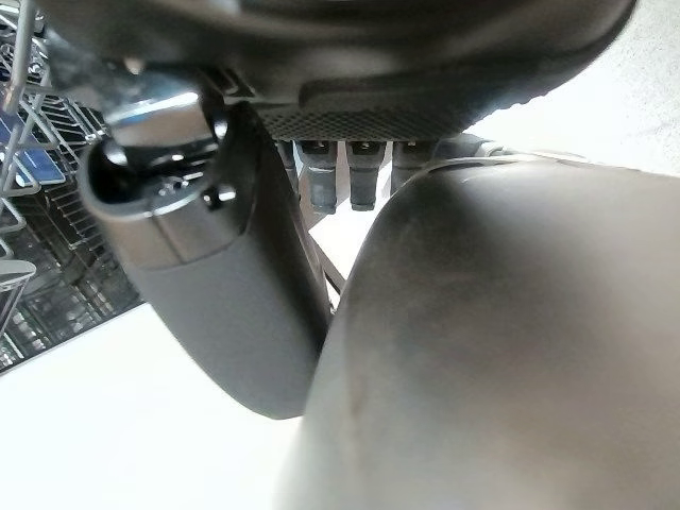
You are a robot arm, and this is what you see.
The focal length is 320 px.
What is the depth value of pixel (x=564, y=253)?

About 72 millimeters

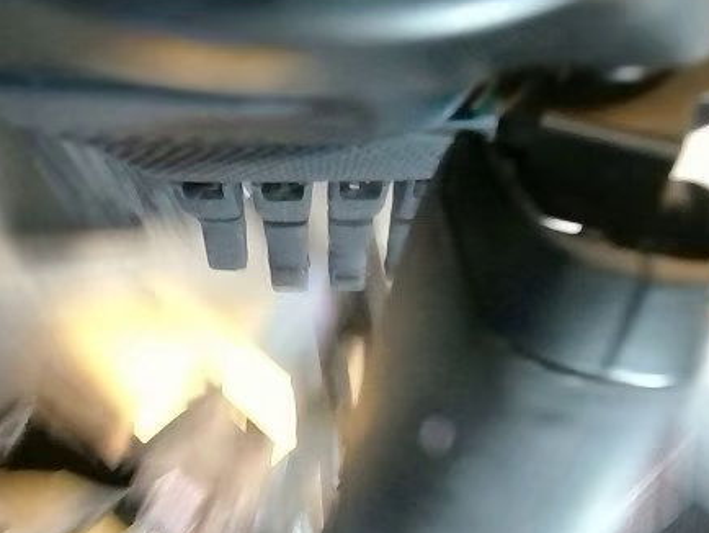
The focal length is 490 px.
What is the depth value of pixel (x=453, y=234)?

About 59 millimeters

